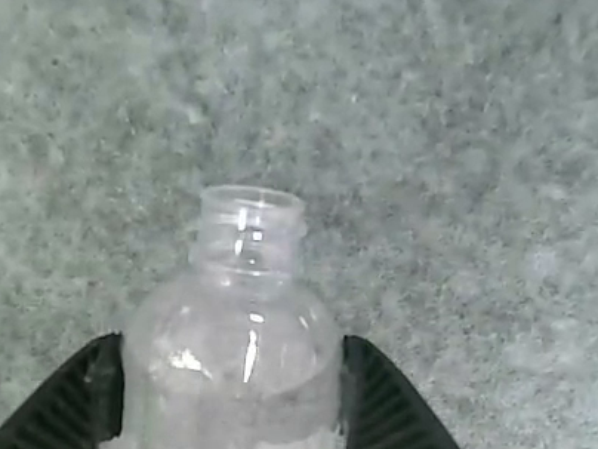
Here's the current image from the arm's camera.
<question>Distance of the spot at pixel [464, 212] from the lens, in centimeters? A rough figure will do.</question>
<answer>16</answer>
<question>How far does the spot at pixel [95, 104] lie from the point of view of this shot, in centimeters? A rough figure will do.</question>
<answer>14</answer>
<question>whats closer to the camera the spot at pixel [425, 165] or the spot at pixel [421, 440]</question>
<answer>spot at pixel [421, 440]</answer>
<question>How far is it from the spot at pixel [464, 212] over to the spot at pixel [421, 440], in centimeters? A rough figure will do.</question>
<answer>7</answer>
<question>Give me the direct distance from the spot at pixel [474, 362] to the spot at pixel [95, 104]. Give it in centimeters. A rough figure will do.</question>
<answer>11</answer>
